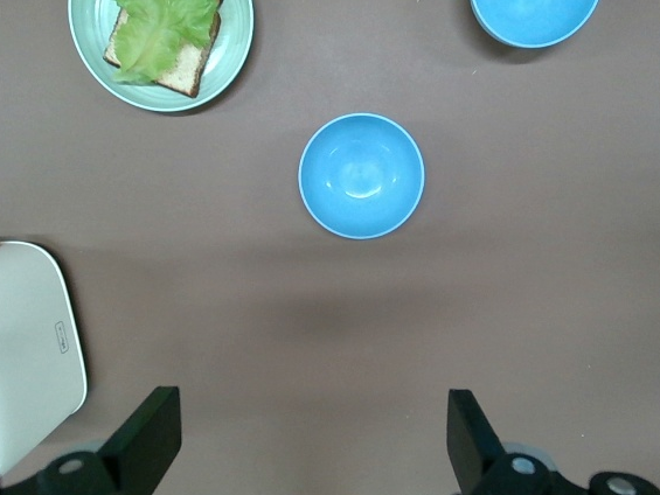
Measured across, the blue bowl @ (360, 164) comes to 138mm.
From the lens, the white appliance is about 470mm away.
